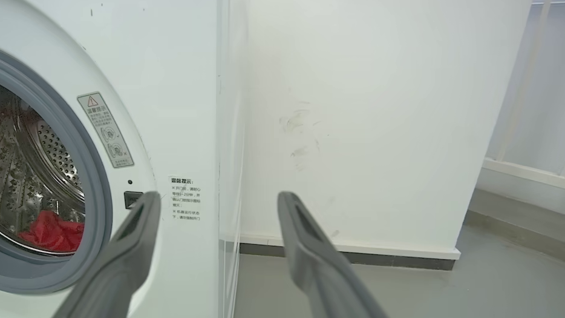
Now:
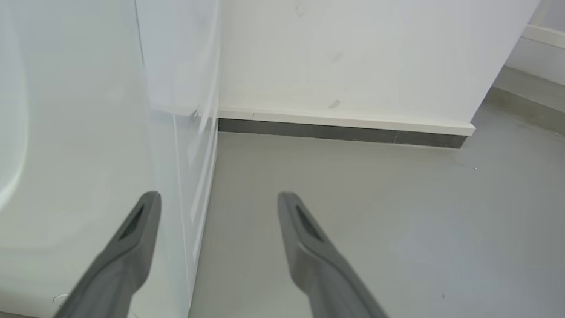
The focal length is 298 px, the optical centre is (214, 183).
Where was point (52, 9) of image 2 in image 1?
[182, 235]
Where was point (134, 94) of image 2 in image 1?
[213, 269]
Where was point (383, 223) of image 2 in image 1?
out of view
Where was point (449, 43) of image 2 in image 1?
[419, 188]
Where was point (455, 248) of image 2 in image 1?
out of view
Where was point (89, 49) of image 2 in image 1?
[195, 250]
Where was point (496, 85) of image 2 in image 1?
[475, 210]
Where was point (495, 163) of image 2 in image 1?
[485, 283]
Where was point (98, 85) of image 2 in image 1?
[196, 264]
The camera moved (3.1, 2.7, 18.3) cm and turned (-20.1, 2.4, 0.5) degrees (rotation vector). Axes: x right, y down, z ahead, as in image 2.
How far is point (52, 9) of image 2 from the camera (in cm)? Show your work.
Match in image 1: (182, 235)
Lens distortion: small
With the camera's turn undone = (182, 235) rotated by (20.1, -2.4, -0.5) degrees = (169, 130)
Shift in y = 130 - 9 = 121 px
Pixels from centre = 130 - 183 = -53 px
Depth = (focal length * move down - pixels from centre * move ahead) / shift = (298 * 2.7 - (-53) * 18.3) / 121 = (804.6 - (-969.9)) / 121 = 1774.5 / 121 = 14.7 cm
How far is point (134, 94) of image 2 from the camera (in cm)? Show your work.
Match in image 1: (213, 269)
Lens distortion: small
With the camera's turn undone = (213, 269) rotated by (20.1, -2.4, -0.5) degrees = (201, 162)
Shift in y = 162 - 94 = 68 px
Pixels from centre = 162 - 183 = -21 px
Depth = (focal length * move down - pixels from centre * move ahead) / shift = (298 * 2.7 - (-21) * 18.3) / 68 = (804.6 - (-384.3)) / 68 = 1188.9 / 68 = 17.5 cm
